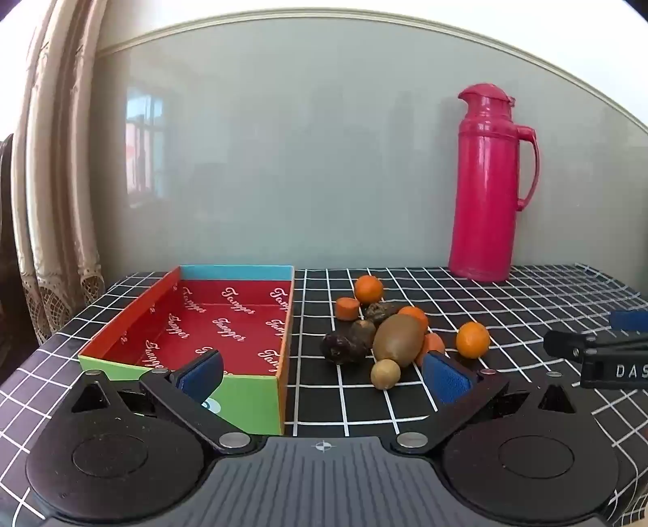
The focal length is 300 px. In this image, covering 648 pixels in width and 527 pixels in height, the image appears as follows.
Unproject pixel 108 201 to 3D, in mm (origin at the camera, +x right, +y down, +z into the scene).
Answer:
(-481, -174, 535)

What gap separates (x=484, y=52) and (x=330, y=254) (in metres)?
0.598

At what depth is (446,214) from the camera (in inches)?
23.18

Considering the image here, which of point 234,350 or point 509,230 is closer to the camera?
point 234,350

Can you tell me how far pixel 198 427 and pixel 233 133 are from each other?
0.573m

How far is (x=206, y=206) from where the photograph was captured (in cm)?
56.0

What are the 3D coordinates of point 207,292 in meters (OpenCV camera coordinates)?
(-0.163, 0.017, 0.402)

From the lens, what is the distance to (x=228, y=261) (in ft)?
1.961

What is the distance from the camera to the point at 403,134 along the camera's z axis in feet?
1.753

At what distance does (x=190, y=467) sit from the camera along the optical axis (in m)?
0.048

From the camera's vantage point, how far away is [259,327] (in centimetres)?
35.1

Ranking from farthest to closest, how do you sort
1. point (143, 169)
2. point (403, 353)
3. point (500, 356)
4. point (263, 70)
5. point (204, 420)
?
point (143, 169)
point (263, 70)
point (500, 356)
point (403, 353)
point (204, 420)

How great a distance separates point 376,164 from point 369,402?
0.457 meters

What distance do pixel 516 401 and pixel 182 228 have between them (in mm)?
624

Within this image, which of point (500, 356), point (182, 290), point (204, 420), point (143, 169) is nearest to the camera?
point (204, 420)

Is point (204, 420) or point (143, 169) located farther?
point (143, 169)

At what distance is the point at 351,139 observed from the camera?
535 mm

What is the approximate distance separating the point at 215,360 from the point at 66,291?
59.6cm

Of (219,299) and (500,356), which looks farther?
(219,299)

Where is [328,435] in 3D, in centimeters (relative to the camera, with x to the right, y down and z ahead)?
(0.3, 11.5, 20.4)

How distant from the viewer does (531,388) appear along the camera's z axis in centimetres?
7.5

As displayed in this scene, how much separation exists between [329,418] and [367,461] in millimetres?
181

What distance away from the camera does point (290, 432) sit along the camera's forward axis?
0.673 ft
